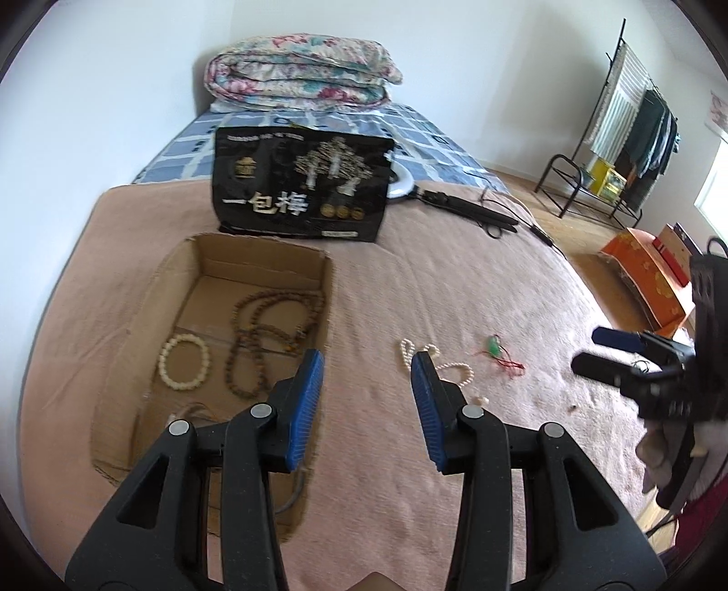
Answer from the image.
**Question:** Guess how far point (x=387, y=434) is from the lens. (Unit: centimeters) Answer in a sentence.
**Answer:** The distance from the camera to point (x=387, y=434) comes out to 22.8 cm.

**Question:** How far back from the lens is the black printed bag located at (x=302, y=182) in centimeters? Answer in a sentence.
**Answer:** In camera coordinates, the black printed bag located at (x=302, y=182) has a depth of 33.6 cm.

**Question:** what is distance between the black printed bag located at (x=302, y=182) and point (x=466, y=176)
(Unit: centimeters) Answer in a sentence.
**Answer:** The real-world distance between the black printed bag located at (x=302, y=182) and point (x=466, y=176) is approximately 54.9 cm.

